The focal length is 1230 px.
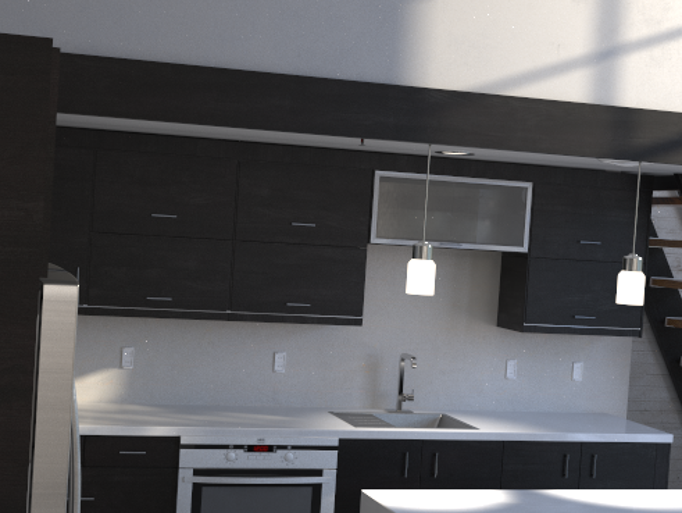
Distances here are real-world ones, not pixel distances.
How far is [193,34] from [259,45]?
0.74 feet

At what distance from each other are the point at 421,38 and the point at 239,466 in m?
2.48

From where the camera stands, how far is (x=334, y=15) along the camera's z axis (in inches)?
167

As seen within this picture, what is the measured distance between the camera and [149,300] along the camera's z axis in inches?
240

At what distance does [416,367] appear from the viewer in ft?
22.6

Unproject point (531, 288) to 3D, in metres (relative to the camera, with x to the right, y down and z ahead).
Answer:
(1.03, 0.17, 6.72)

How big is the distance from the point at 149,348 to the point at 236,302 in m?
0.58

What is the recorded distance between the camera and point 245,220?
20.4 feet

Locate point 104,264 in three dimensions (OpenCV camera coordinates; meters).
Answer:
(-1.16, 0.04, 6.01)

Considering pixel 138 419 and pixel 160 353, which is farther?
pixel 160 353

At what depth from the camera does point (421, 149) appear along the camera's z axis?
604 centimetres

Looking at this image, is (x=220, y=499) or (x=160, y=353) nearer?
(x=220, y=499)

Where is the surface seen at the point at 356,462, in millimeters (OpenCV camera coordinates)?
(75, 1019, 6103)

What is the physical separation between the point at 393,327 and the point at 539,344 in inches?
35.4

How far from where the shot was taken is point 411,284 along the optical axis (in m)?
4.45

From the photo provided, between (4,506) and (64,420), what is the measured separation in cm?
18

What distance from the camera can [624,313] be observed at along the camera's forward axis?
690 cm

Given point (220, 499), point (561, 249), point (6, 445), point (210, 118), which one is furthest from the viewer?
point (561, 249)

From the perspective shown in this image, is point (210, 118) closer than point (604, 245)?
Yes

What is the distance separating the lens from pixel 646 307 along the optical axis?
25.3 feet

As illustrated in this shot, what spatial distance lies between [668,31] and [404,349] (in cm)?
275

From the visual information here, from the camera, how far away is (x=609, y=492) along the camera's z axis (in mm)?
4644

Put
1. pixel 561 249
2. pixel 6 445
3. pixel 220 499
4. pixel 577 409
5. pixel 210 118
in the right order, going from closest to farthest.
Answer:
1. pixel 6 445
2. pixel 210 118
3. pixel 220 499
4. pixel 561 249
5. pixel 577 409
